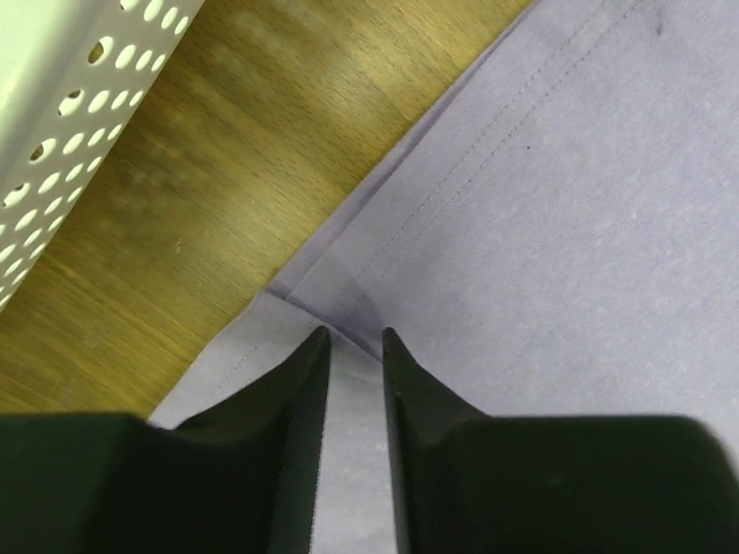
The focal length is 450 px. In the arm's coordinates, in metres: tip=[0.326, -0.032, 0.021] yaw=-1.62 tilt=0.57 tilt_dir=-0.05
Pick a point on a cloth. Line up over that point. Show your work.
Cloth: at (543, 239)
Where the gripper would land: (354, 329)
Offset right in the image ≈ 0.061 m
Offset up in the image ≈ 0.032 m
Image right, in the arm's axes = (cos(yaw), sin(yaw)) = (cos(-1.62), sin(-1.62)) = (-0.049, -0.999)
Image up, in the arm's axes = (-sin(yaw), cos(yaw)) = (0.999, -0.049)
Move = offset right × image right + offset up × image up = 0.061 × (-0.049, -0.999) + 0.032 × (0.999, -0.049) = (0.029, -0.063) m
Goal = tip + move = (0.326, -0.032) + (0.029, -0.063) = (0.355, -0.095) m
Length of the move = √(0.029² + (-0.063)²) = 0.069 m
Already lined up (within 0.02 m)? 0.069 ≥ 0.02, so no
